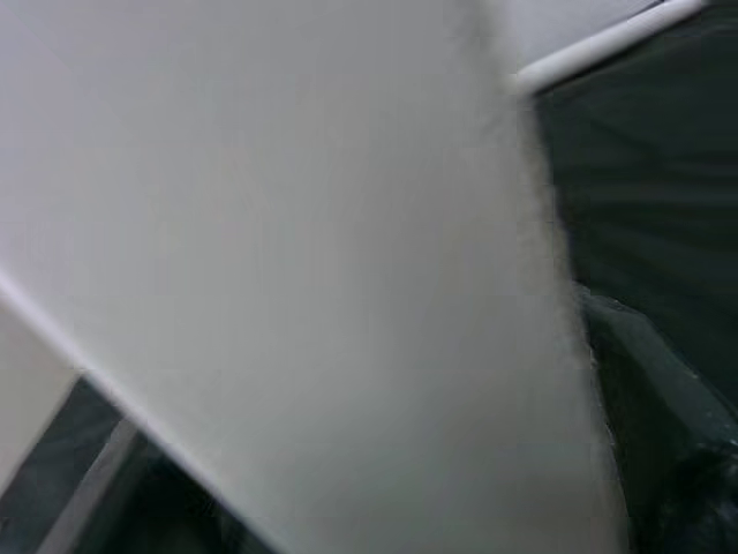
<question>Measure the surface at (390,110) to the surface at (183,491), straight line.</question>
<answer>5.4 cm</answer>
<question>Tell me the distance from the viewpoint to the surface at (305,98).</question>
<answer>4.4 cm</answer>
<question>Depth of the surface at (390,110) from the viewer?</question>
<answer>4.5 cm</answer>
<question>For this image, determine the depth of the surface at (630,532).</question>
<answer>6.1 cm</answer>
